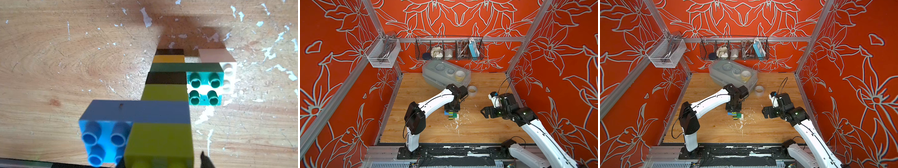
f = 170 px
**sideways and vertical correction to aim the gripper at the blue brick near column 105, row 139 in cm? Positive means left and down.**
[+2.9, -1.7]

